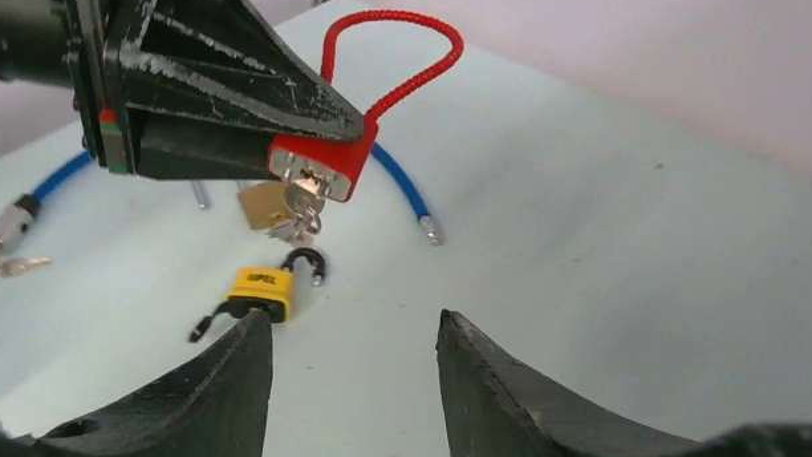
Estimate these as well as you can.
How much space is there between your fingertips and the brass padlock?
Answer:
0.395 m
